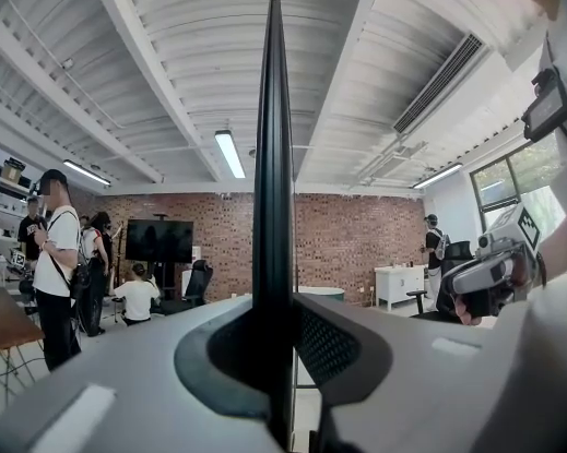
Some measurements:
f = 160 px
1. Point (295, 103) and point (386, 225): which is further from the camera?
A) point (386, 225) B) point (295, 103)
A)
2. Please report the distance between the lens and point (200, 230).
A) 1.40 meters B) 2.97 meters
B)
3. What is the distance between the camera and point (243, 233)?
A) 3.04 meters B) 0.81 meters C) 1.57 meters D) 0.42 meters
A)
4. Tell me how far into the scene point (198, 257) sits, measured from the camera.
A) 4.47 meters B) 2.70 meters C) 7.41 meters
B)
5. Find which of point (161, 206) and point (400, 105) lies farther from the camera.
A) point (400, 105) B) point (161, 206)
B)
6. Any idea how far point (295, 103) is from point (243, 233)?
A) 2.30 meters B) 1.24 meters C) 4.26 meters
A)
